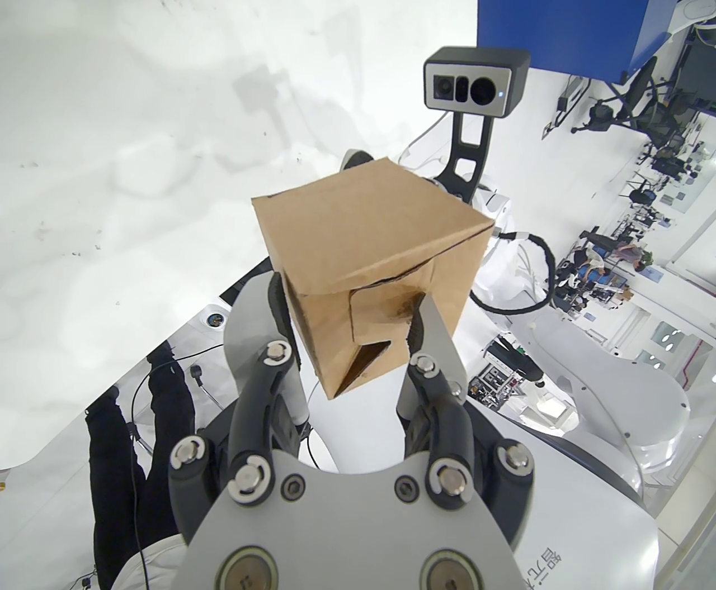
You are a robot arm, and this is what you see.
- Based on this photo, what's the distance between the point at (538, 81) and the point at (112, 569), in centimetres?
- The distance is about 306.5 centimetres.
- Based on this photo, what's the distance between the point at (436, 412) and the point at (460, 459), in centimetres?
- The distance is about 1.4 centimetres.
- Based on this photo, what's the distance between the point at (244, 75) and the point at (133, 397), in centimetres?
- The distance is about 139.9 centimetres.
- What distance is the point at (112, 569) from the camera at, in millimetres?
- It's roughly 557 millimetres from the lens.
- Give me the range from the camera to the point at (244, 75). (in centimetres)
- It's roughly 26.5 centimetres from the lens.
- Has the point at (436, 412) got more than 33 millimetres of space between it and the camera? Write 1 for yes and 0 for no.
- 1
